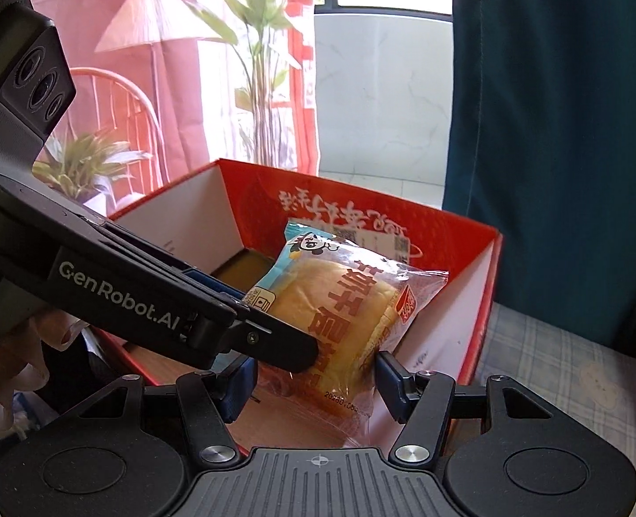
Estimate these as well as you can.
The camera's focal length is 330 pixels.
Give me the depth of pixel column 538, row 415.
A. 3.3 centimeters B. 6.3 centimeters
B
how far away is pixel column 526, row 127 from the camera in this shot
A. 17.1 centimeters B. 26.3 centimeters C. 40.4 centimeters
B
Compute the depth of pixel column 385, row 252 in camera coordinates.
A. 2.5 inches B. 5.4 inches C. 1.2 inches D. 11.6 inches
D
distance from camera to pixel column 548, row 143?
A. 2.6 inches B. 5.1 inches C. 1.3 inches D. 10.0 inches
D
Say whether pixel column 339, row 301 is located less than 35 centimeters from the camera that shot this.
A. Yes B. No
A
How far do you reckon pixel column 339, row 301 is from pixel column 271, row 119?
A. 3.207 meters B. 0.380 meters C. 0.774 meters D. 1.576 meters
C
